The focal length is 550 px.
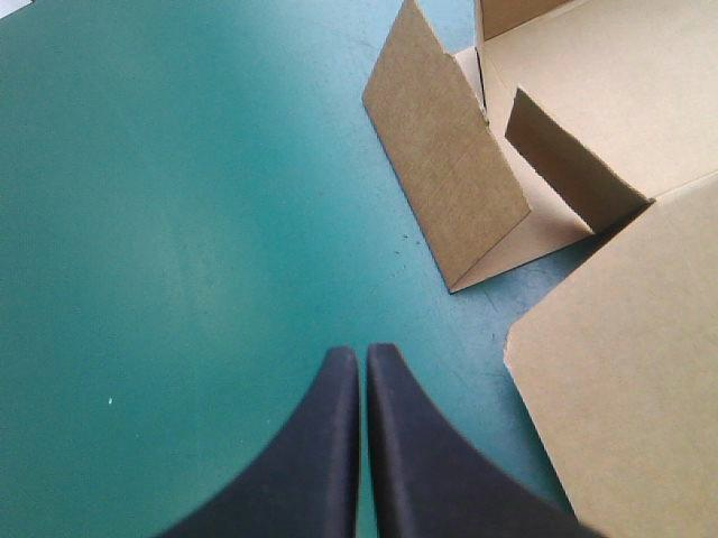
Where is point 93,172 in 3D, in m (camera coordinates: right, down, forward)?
(-0.239, -0.064, 0.513)

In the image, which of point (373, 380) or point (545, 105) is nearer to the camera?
point (373, 380)

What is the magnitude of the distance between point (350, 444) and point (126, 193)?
1.497 feet

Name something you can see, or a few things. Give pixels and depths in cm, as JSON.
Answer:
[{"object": "box", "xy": [449, 181], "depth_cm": 36.5}]

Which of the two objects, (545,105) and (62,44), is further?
(62,44)

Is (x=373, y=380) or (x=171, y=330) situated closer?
(x=373, y=380)

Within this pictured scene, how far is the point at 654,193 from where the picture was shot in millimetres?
371

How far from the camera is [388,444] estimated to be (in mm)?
80

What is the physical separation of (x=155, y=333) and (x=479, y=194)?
270 millimetres

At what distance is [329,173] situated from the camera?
17.55 inches

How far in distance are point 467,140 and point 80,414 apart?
0.350 metres

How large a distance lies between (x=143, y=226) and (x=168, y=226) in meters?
0.025

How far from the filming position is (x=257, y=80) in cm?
50.2

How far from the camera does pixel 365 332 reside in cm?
39.0

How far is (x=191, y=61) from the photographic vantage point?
532mm

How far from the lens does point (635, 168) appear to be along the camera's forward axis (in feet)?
1.245

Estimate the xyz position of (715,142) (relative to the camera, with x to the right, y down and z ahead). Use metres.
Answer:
(0.239, -0.065, 0.372)

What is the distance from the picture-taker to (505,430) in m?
0.344
